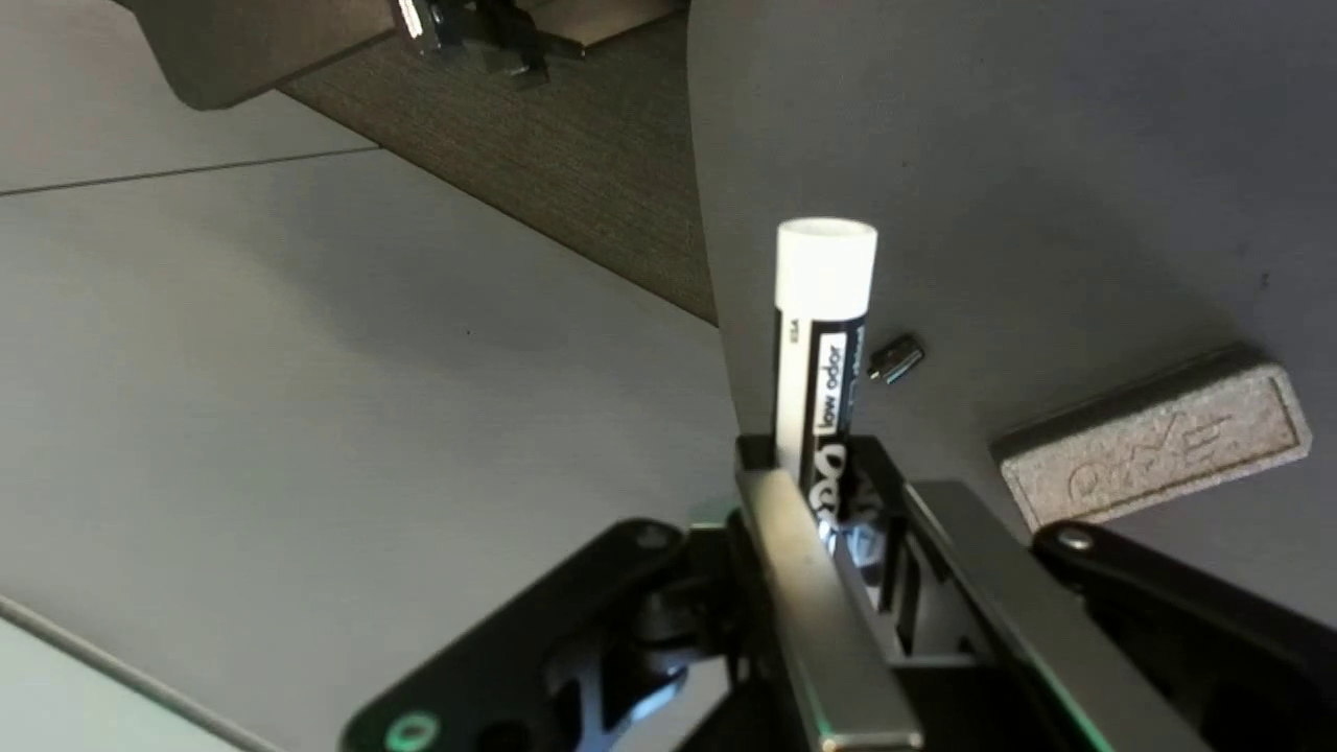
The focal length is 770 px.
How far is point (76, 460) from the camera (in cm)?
47.2
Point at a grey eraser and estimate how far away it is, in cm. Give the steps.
Location: (1160, 450)
Endpoints: (1130, 387), (1172, 498)
Apparent span = √((1172 - 1130)² + (498 - 387)²) = 119 px
Real span ≈ 5.6 cm
Distance = focal length × real span / apparent span = 770 × 5.6 / 119 = 36.2 cm
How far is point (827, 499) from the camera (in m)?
0.153
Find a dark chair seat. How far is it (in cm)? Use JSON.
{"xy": [1045, 251], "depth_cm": 36.5}
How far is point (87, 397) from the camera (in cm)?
51.7
